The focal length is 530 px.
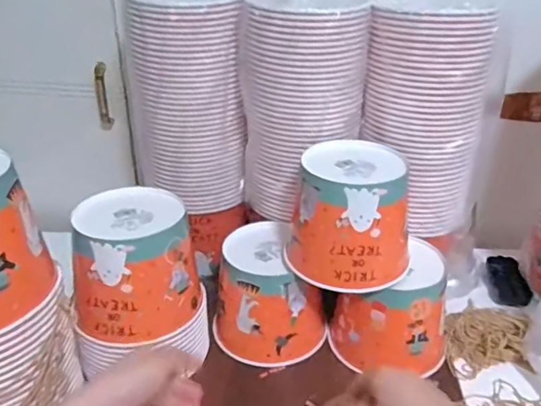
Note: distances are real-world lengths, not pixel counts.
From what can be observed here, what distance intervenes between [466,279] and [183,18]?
55.2 centimetres

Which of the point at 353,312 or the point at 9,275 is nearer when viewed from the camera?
the point at 9,275

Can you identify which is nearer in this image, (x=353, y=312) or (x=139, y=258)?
(x=139, y=258)

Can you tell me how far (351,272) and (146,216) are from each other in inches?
10.06

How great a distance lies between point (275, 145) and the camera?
0.735 metres

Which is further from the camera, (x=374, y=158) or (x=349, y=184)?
(x=374, y=158)

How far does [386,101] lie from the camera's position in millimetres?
685

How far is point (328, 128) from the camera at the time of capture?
0.708 metres

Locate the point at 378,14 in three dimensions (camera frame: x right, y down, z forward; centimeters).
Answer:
(13.7, -23.7, 65.4)

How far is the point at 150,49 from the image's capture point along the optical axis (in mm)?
700

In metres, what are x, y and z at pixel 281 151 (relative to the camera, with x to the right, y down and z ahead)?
(0.015, -0.072, 0.733)

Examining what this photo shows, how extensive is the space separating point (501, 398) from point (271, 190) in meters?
0.404

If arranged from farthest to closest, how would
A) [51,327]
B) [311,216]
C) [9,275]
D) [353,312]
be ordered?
[353,312]
[311,216]
[51,327]
[9,275]

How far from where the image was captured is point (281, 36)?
2.137 feet

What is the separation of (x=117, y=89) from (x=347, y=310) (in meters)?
0.535

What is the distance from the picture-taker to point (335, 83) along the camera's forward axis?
2.211ft

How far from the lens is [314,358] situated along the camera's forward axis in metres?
0.731

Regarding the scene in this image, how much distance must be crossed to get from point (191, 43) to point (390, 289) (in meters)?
0.406

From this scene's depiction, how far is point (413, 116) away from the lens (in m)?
0.682

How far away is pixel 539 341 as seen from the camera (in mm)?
671

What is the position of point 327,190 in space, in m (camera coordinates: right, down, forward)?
(0.066, -0.014, 0.606)

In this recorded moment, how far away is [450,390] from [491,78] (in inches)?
16.11

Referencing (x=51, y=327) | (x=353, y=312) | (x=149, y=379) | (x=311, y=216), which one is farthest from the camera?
(x=353, y=312)
